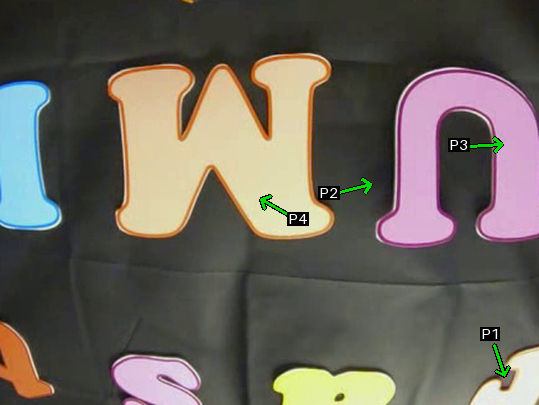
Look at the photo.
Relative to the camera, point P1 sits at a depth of 685 mm.
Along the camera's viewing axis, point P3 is 531 mm out.
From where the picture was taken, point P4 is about 582 mm away.
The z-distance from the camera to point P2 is 567 mm.
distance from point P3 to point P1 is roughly 590 mm
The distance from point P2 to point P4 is 162 mm.
